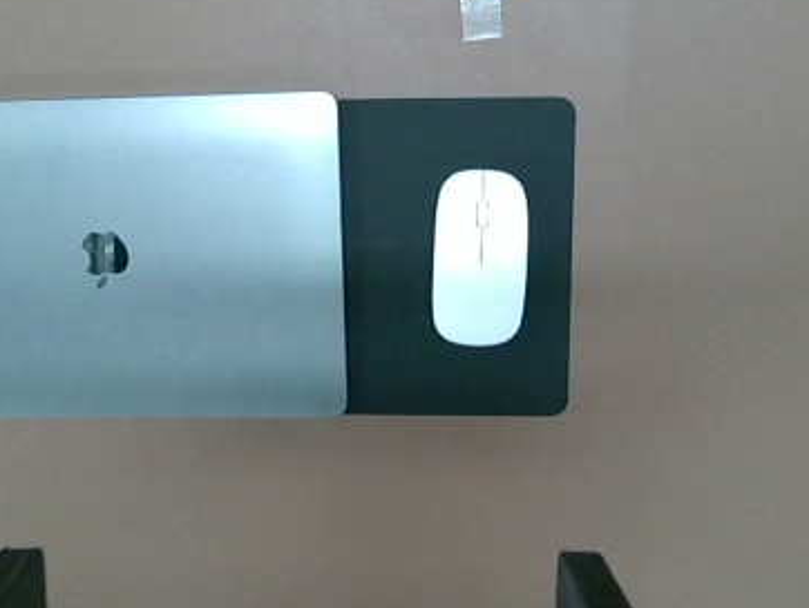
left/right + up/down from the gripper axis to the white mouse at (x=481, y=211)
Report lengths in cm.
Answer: It's 8.8 cm to the right and 4.9 cm up.
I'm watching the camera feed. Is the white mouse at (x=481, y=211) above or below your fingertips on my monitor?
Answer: The white mouse at (x=481, y=211) appears above the fingertips in the picture.
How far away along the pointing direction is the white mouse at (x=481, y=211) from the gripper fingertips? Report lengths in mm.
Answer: 392 mm or so.
